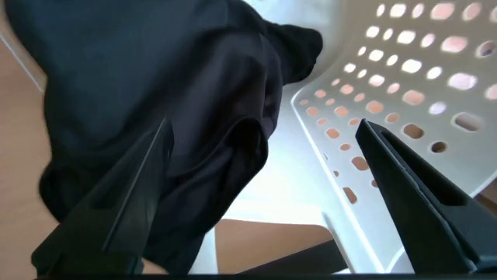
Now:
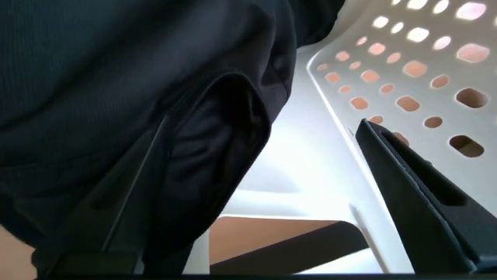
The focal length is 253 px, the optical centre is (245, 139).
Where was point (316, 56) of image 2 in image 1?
[299, 93]
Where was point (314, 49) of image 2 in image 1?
[297, 87]
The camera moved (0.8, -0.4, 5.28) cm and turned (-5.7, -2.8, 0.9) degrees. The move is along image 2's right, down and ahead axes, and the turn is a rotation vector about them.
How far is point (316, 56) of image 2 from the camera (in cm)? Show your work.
Same point in image 1: (299, 93)
Lens distortion: small
With the camera's turn undone = (299, 93) rotated by (5.7, 2.8, -0.9) degrees = (313, 65)
Parallax in y = 65 - 56 = 9 px, too small to triangulate
Depth by eye ≈ 35.8 cm
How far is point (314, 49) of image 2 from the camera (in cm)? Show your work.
Same point in image 1: (297, 87)
Lens distortion: small
With the camera's turn undone = (297, 87) rotated by (5.7, 2.8, -0.9) degrees = (311, 58)
Parallax in y = 58 - 49 = 9 px, too small to triangulate
Depth by eye ≈ 36.6 cm
